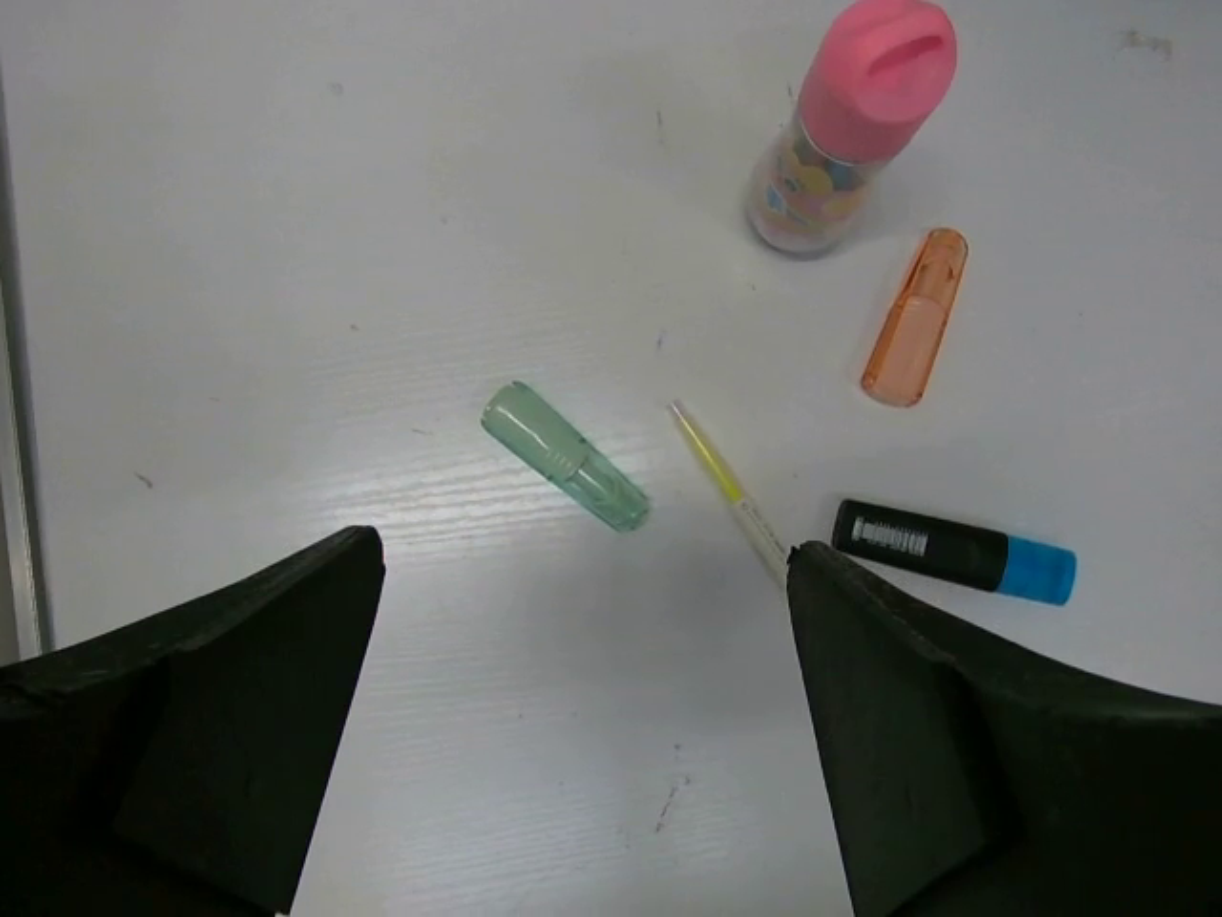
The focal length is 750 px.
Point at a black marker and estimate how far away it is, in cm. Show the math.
Pixel: (982, 558)
Opposite edges: (837, 522), (1074, 581)
Apparent size = √((1074 − 837)² + (581 − 522)²) = 244 px
True size ≈ 10.8 cm
Depth = focal length × true size ÷ apparent size = 750 × 10.8 ÷ 244 = 33.2 cm
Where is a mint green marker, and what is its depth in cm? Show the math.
Pixel: (520, 419)
Opposite edges: (494, 396), (637, 526)
Apparent size = √((637 − 494)² + (526 − 396)²) = 193 px
True size ≈ 8.5 cm
Depth = focal length × true size ÷ apparent size = 750 × 8.5 ÷ 193 = 33.0 cm
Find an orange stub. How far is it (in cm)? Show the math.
Pixel: (909, 339)
Opposite edges: (886, 403), (953, 231)
Apparent size = √((953 − 886)² + (403 − 231)²) = 185 px
True size ≈ 8.7 cm
Depth = focal length × true size ÷ apparent size = 750 × 8.7 ÷ 185 = 35.3 cm
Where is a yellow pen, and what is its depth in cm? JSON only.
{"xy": [749, 516], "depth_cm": 34.0}
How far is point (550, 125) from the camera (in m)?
0.351
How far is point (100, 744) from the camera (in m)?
0.070
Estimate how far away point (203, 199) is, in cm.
34.6
